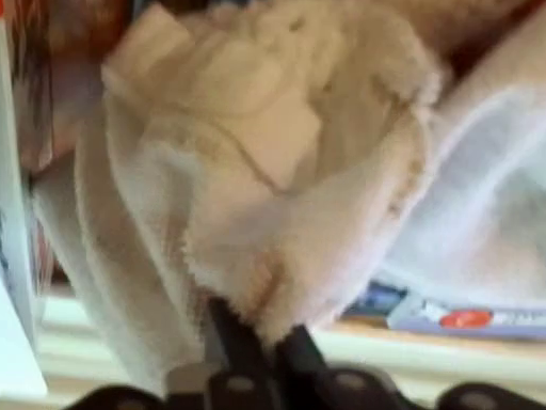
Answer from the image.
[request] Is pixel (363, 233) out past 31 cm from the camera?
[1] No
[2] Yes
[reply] [1]
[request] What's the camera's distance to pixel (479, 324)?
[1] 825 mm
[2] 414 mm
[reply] [2]
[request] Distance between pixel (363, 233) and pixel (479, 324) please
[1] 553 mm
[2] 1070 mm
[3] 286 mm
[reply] [3]
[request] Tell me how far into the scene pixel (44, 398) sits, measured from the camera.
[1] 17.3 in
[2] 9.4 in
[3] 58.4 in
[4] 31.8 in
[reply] [1]
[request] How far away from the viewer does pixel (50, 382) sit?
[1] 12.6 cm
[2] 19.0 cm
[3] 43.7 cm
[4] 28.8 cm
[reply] [3]
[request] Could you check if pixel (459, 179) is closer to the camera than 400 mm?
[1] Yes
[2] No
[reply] [1]
